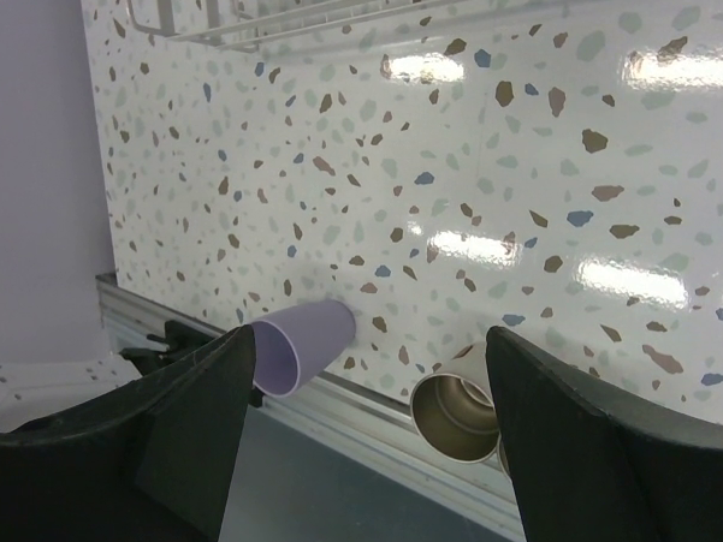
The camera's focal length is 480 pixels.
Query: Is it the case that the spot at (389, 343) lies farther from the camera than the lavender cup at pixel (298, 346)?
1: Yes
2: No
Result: 1: Yes
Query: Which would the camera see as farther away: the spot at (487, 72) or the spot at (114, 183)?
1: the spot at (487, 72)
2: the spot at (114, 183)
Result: 2: the spot at (114, 183)
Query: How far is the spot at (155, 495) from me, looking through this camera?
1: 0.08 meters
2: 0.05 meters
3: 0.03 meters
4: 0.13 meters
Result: 1: 0.08 meters
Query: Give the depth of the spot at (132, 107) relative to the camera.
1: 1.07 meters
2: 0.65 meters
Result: 2: 0.65 meters
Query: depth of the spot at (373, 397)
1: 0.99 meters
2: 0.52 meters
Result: 2: 0.52 meters
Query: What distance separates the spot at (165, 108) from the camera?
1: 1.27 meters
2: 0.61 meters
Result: 2: 0.61 meters
